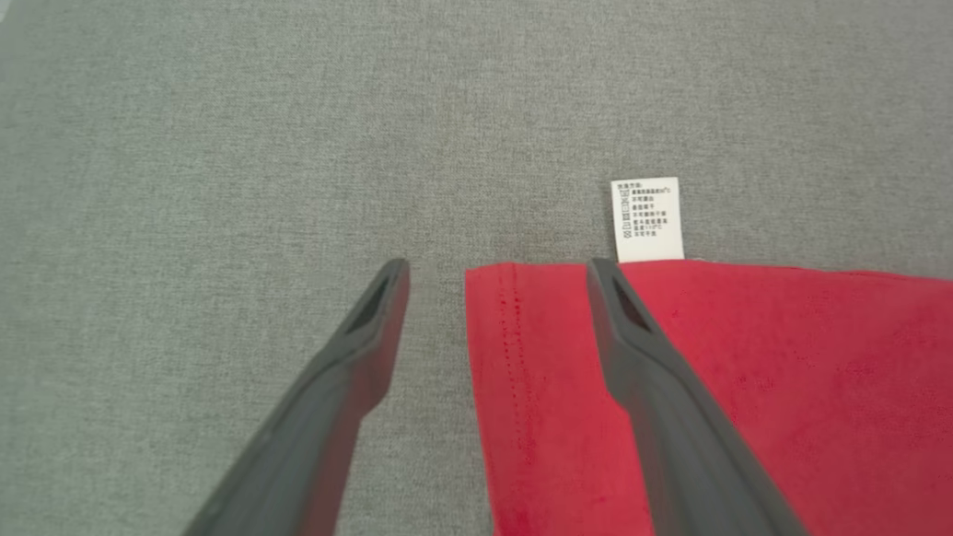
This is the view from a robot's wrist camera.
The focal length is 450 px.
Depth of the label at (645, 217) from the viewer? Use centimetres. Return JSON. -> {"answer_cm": 17.1}
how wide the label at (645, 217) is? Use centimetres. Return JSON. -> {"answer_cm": 2.6}
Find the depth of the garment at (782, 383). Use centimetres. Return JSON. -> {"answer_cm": 15.0}
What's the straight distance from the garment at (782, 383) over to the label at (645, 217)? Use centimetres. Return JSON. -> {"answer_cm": 7.3}
